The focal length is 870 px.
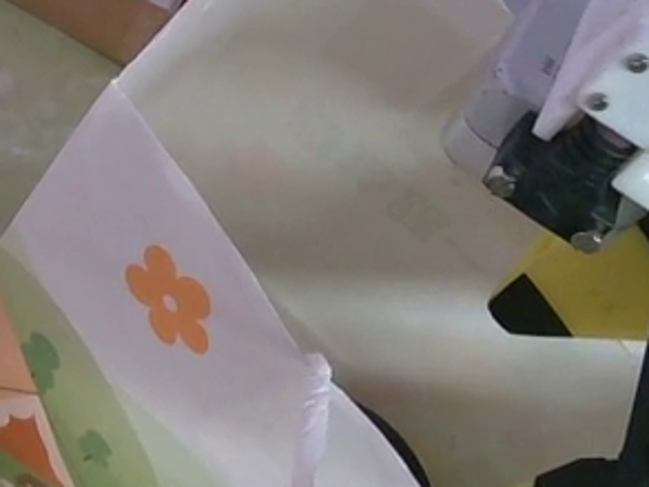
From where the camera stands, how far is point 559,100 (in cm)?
15.6

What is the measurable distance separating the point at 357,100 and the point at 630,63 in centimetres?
13.9

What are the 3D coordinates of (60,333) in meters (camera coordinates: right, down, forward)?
(-0.069, 0.023, 0.221)

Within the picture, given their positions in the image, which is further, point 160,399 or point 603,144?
point 160,399

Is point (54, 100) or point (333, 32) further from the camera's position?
point (54, 100)

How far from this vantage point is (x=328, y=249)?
32.7cm

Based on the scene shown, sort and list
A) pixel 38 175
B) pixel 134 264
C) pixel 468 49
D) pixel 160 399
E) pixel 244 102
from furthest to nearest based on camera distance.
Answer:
pixel 38 175
pixel 244 102
pixel 468 49
pixel 160 399
pixel 134 264

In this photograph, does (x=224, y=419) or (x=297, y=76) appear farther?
(x=297, y=76)

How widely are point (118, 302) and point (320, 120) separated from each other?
0.374 ft

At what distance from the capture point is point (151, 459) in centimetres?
22.7

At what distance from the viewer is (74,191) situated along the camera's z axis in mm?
187

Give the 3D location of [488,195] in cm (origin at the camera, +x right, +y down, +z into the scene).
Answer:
(5.0, -1.5, 28.2)

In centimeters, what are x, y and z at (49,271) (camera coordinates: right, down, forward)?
(-6.8, 0.7, 20.8)

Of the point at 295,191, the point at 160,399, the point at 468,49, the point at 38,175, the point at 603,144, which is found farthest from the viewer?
the point at 38,175

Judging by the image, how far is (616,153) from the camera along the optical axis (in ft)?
0.51

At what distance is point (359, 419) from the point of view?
0.17 m

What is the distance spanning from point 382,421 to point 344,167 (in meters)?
0.11

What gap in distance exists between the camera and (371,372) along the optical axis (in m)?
0.35

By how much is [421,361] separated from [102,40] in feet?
0.89

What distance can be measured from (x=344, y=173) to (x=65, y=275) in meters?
0.12

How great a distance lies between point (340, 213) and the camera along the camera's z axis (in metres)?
0.31

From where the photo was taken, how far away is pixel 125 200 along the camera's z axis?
0.18 meters

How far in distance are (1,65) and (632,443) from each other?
1.297ft
